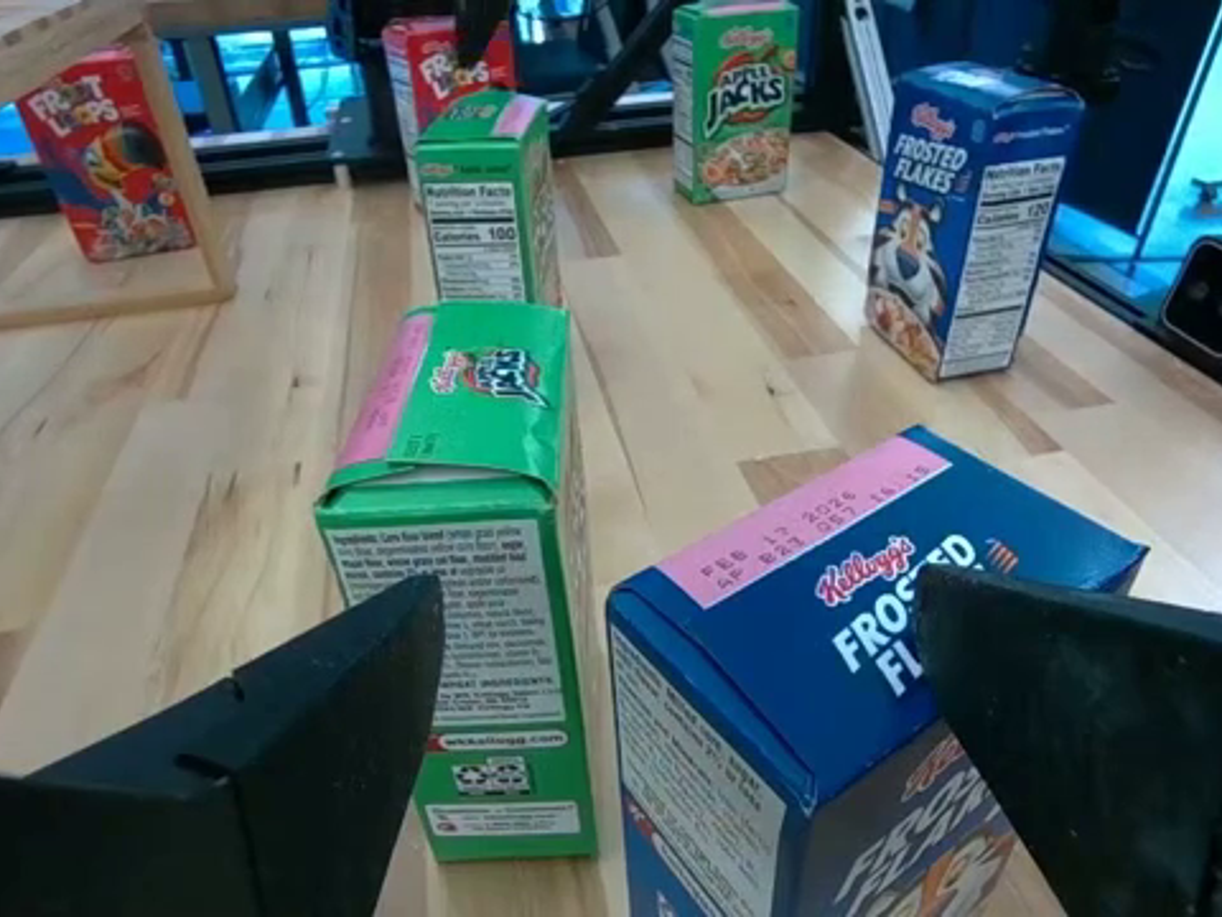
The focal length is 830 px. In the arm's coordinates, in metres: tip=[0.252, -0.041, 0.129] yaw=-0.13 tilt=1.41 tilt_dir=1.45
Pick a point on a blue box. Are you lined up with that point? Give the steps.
Blue box: at (871, 635)
Going straight down, the gripper lands at: (674, 650)
Gap right in the image ~ 0.027 m
Gap up in the image ~ 0.002 m
Image right, in the arm's axes = (cos(yaw), sin(yaw)) = (cos(-0.13), sin(-0.13)) = (0.992, -0.130)
Image up, in the arm's axes = (-sin(yaw), cos(yaw)) = (0.130, 0.992)
Move = gap right * image right + gap up * image up = 0.027 * (0.992, -0.130) + 0.002 * (0.130, 0.992) = (0.027, -0.002) m
New position = tip + move = (0.252, -0.041) + (0.027, -0.002) = (0.279, -0.043) m
Distance to move = sqrt(0.027**2 + (-0.002)**2) = 0.027 m
Lined up (within 0.02 m)? 0.027 >= 0.02, so no
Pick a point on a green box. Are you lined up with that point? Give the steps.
Green box: at (464, 551)
Going straight down, the gripper lands at: (674, 650)
Gap right in the image ~ -0.036 m
Gap up in the image ~ 0.037 m
Image right, in the arm's axes = (cos(yaw), sin(yaw)) = (cos(-0.13), sin(-0.13)) = (0.992, -0.130)
Image up, in the arm's axes = (-sin(yaw), cos(yaw)) = (0.130, 0.992)
Move = gap right * image right + gap up * image up = -0.036 * (0.992, -0.130) + 0.037 * (0.130, 0.992) = (-0.031, 0.041) m
New position = tip + move = (0.252, -0.041) + (-0.031, 0.041) = (0.221, 0.000) m
Distance to move = sqrt((-0.031)**2 + 0.041**2) = 0.051 m
Lined up (within 0.02 m)? 0.051 >= 0.02, so no
